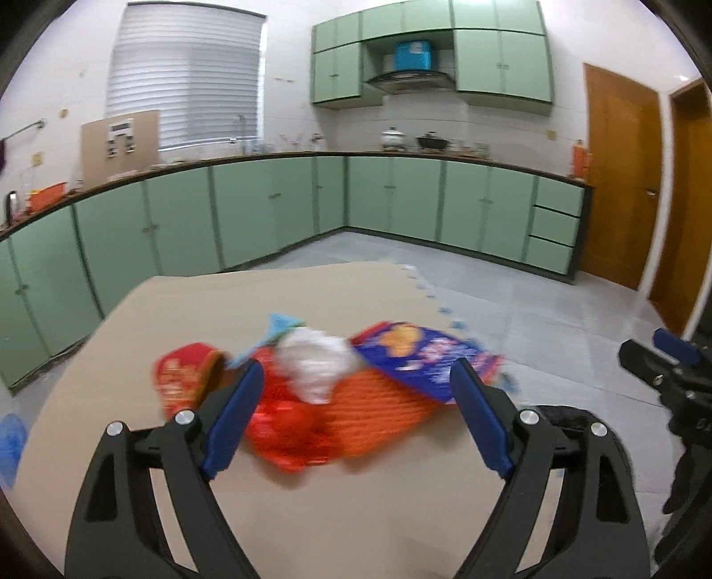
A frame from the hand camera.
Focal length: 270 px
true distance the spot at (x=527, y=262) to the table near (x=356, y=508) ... 217.5 cm.
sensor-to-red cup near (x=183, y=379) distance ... 17.4 cm.
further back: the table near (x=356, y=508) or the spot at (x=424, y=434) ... The spot at (x=424, y=434).
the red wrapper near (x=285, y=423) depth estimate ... 16.7 cm.
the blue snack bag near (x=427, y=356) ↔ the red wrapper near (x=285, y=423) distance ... 13.9 cm.
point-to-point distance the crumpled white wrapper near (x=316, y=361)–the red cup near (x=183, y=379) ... 11.0 cm.
